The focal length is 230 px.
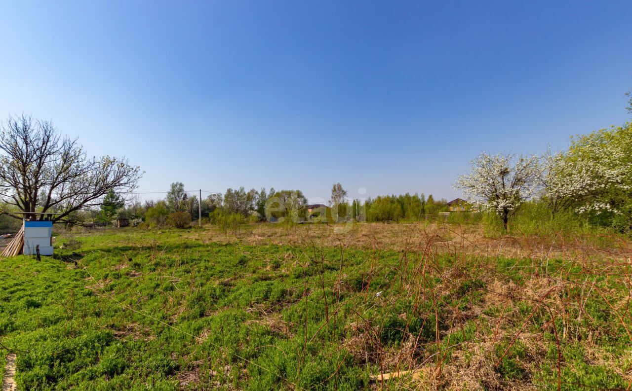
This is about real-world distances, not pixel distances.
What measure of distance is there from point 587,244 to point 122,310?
12396 millimetres

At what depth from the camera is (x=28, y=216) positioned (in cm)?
973

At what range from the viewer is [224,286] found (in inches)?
224

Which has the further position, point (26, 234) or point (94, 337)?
point (26, 234)

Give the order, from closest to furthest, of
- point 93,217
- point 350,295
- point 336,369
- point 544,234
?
point 336,369, point 350,295, point 544,234, point 93,217

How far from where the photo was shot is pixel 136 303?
484cm

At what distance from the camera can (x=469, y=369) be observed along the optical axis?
2557mm

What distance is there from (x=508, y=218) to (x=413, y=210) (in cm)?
1419

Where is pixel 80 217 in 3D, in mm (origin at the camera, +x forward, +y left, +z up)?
(12539, 12596, -1190)

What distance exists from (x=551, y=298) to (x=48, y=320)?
342 inches

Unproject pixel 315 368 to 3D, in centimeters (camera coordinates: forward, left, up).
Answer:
(276, 0, -203)

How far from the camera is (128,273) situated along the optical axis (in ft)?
22.1

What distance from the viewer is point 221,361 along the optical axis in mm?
3078

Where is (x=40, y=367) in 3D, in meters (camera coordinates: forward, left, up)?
(2.82, 3.32, -2.08)

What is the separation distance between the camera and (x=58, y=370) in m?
2.85

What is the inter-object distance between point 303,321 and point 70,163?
14.7 metres

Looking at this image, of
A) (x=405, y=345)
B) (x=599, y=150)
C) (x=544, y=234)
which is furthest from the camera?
(x=599, y=150)

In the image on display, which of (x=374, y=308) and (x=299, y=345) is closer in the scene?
(x=299, y=345)

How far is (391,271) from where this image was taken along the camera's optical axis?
6363mm

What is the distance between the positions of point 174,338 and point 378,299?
3574mm

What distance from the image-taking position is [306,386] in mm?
2545

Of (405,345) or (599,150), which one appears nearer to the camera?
(405,345)

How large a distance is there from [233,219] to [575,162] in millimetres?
21512
